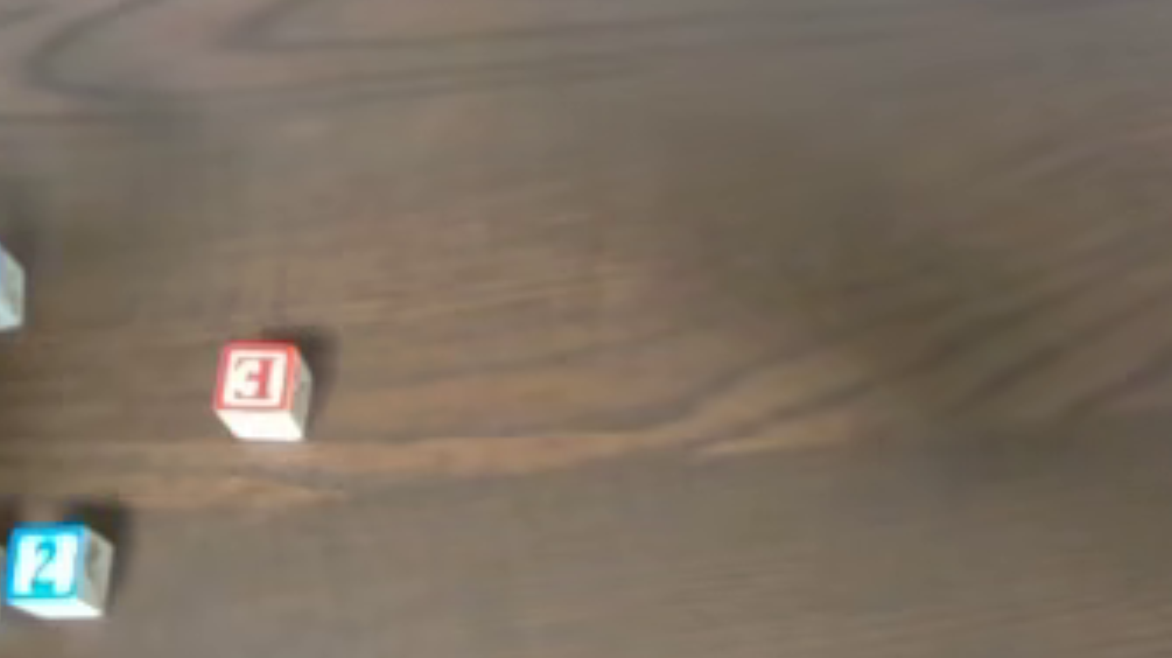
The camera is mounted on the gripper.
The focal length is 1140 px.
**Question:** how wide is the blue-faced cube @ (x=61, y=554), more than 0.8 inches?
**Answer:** Yes

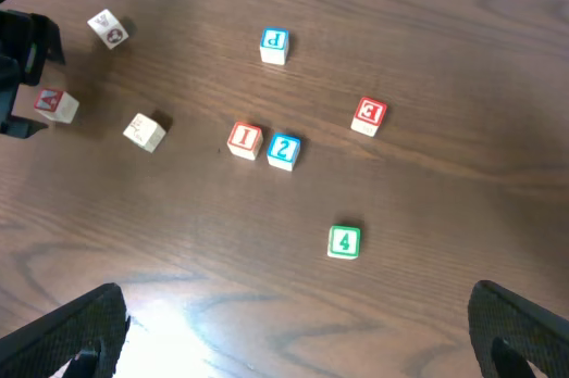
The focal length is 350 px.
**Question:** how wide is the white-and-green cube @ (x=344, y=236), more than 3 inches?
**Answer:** No

